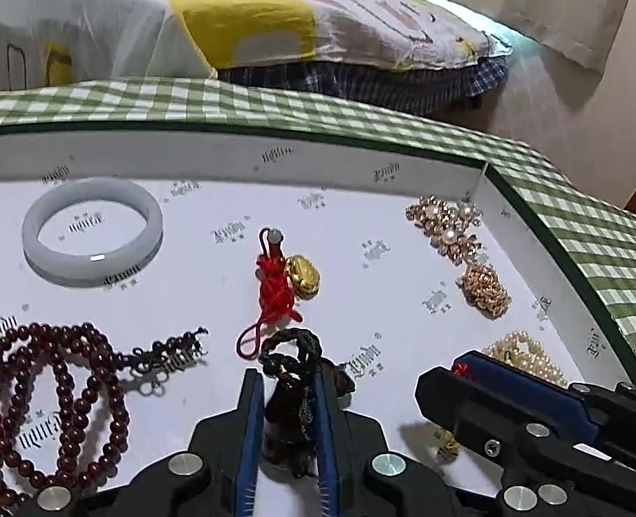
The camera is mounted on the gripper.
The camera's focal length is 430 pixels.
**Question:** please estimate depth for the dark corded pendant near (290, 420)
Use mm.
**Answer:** approximately 120 mm

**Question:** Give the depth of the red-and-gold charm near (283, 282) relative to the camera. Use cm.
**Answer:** approximately 17.6 cm

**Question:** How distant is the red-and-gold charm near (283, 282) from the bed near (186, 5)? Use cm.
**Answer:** approximately 33.3 cm

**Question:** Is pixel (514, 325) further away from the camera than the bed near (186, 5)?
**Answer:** no

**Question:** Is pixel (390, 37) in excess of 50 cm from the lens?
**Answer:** yes

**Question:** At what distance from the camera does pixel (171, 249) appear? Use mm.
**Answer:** approximately 188 mm

